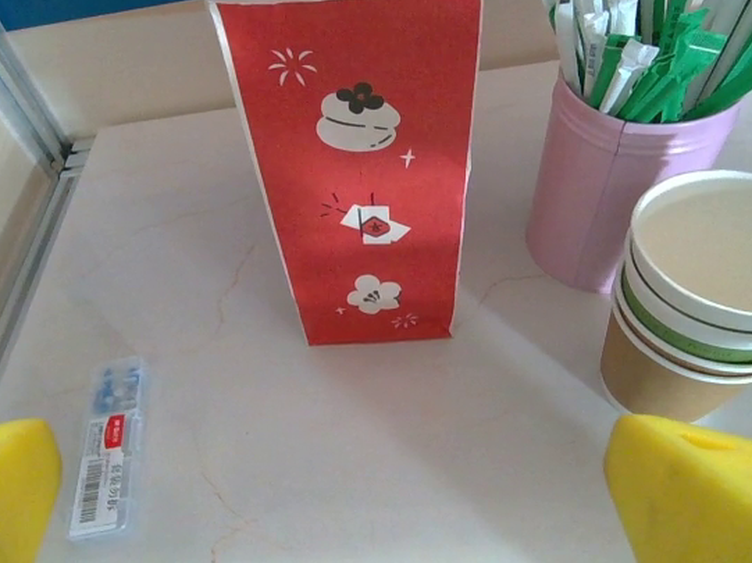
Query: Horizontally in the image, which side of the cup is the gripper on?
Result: left
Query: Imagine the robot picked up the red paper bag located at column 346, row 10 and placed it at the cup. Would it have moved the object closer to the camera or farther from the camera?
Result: farther
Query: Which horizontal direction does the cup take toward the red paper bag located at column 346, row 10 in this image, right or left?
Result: left
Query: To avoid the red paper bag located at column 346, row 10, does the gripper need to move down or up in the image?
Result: down
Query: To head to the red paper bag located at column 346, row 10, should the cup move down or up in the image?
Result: up
